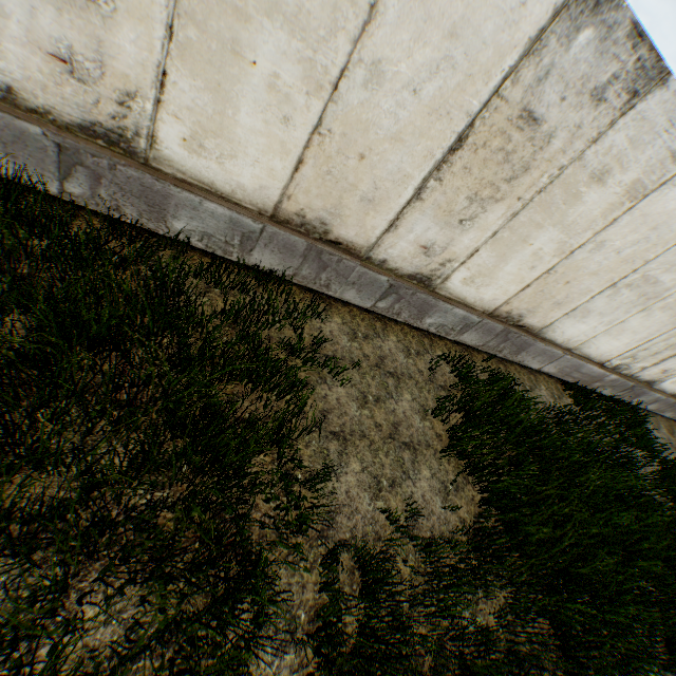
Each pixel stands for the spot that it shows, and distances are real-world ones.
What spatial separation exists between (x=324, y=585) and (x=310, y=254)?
3272mm

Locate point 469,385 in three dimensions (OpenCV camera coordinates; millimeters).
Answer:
(2018, 721, 5188)

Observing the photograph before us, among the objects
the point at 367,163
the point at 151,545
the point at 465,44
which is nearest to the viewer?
the point at 151,545

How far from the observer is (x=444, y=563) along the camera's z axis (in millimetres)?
3404

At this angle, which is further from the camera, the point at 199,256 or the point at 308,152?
the point at 199,256

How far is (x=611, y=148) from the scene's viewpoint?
3.44 metres

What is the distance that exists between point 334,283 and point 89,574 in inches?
141

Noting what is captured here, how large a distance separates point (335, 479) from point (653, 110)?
15.2 feet

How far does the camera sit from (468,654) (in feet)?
9.87

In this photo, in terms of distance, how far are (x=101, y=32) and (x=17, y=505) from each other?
10.4 feet

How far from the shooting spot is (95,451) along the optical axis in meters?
2.07

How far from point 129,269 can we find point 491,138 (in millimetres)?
3793

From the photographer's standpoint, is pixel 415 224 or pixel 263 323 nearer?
pixel 263 323

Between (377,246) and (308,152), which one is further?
(377,246)

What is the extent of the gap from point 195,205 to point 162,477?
8.48 feet

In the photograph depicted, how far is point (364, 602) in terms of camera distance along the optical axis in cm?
267

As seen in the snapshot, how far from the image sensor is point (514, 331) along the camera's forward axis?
5.76m

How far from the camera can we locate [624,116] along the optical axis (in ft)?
10.5

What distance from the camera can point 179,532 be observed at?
2152 mm

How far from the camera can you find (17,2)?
2.26m

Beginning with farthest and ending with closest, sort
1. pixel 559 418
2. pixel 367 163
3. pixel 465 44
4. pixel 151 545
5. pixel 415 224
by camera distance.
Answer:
pixel 559 418, pixel 415 224, pixel 367 163, pixel 465 44, pixel 151 545

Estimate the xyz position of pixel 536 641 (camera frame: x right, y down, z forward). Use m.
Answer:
(1.93, 2.96, 3.29)

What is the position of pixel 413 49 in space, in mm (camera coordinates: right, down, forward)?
(593, -2269, 2654)
